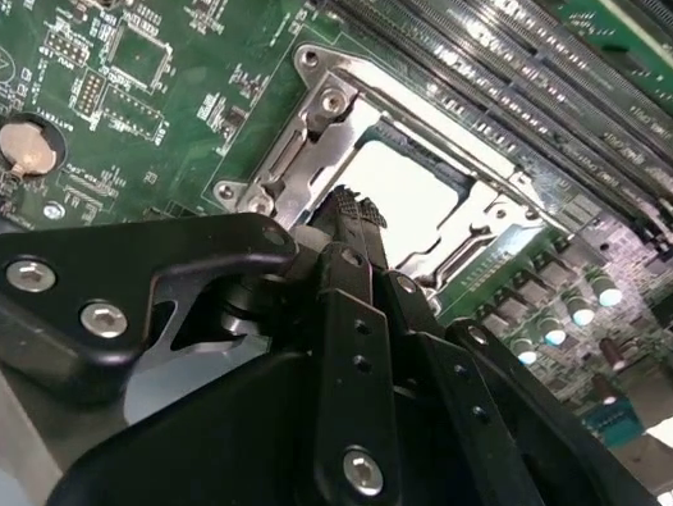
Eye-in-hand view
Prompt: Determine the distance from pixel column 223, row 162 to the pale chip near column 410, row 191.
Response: Around 2.6 inches.

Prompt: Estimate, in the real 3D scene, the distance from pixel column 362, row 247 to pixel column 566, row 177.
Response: Around 3.2 inches.

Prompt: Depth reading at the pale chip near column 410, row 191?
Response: Around 6.7 inches.

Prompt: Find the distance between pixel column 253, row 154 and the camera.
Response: Around 6.8 inches.

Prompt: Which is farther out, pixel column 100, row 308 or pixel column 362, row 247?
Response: Pixel column 362, row 247.

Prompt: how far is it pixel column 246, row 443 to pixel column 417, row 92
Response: Around 4.9 inches.

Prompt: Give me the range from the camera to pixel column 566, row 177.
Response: Around 6.7 inches.

